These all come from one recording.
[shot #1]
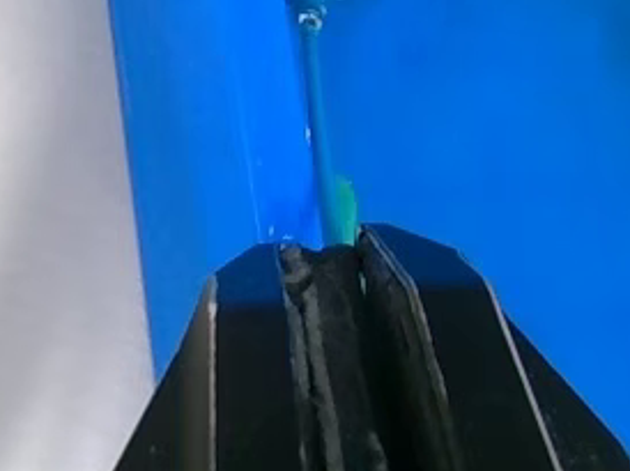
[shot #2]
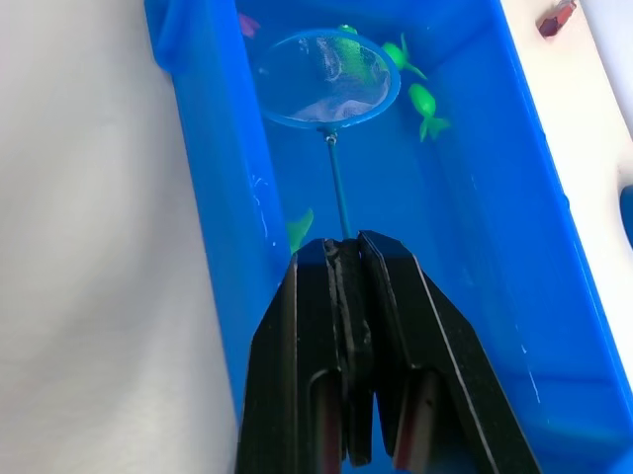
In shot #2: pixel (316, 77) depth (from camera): 18.8 cm
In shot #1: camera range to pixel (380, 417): 7.2 cm
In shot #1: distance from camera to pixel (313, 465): 6.2 cm
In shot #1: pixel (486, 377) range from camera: 6.7 cm
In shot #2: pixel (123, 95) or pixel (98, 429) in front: pixel (98, 429)
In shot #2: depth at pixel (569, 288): 20.5 cm
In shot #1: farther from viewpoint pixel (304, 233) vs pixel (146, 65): pixel (146, 65)
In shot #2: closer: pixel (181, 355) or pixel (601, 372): pixel (181, 355)
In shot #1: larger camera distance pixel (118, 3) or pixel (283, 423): pixel (118, 3)
